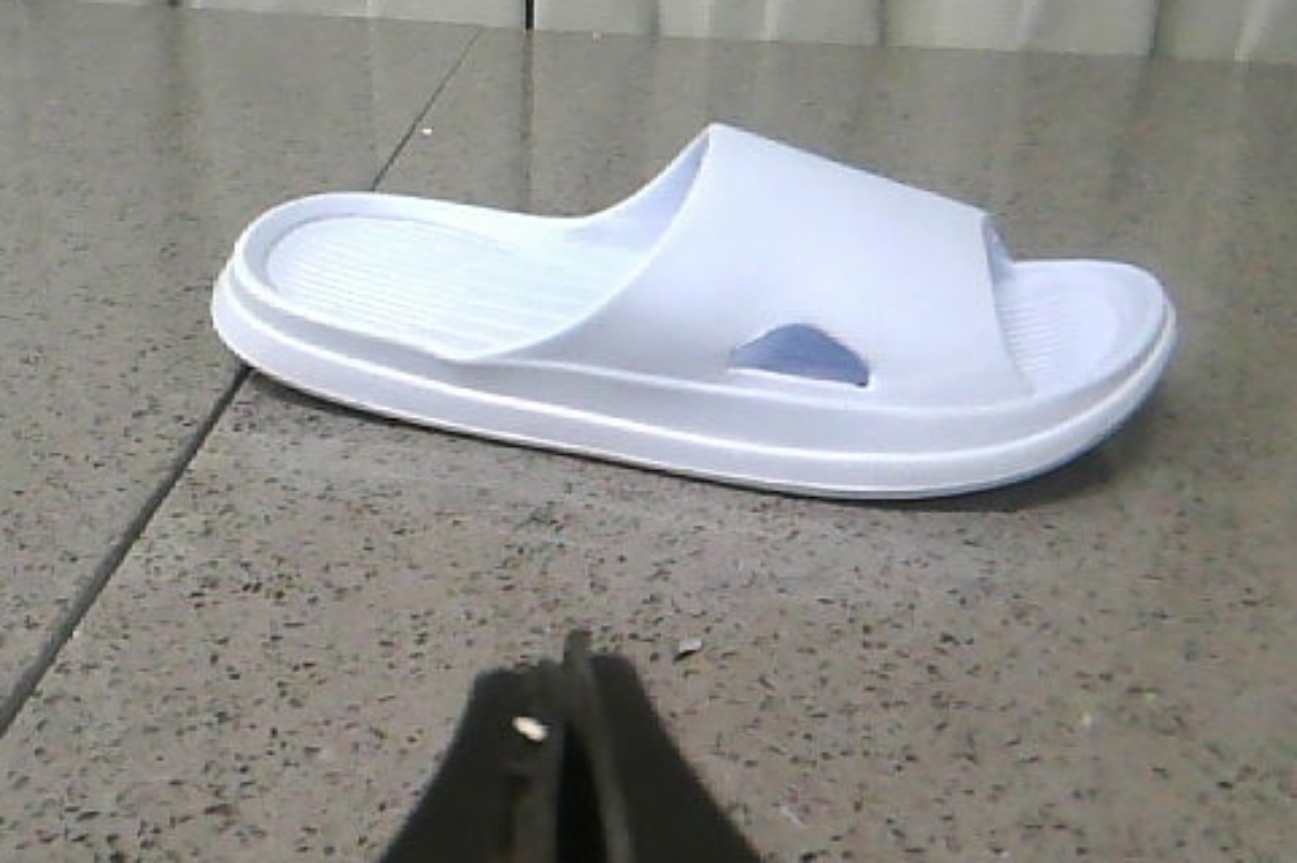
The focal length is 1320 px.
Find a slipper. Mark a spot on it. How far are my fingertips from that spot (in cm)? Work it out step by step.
Where the fingertips would meet: pixel (567, 770), depth ~ 11.7 cm
Slipper: pixel (786, 316), depth ~ 30.0 cm
Ahead = object depth - fingertip depth = 30.0 - 11.7 = 18.3 cm
Right of the fingertips ~ 5.4 cm
Down from the fingertips ~ -5.2 cm
Straight-line distance = sqrt(ahead**2 + right**2 + down**2) = sqrt(18.3**2 + 5.4**2 + (-5.2)**2) = 19.8 cm
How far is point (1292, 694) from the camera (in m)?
0.247
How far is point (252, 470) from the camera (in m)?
0.308
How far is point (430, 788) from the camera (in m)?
0.091
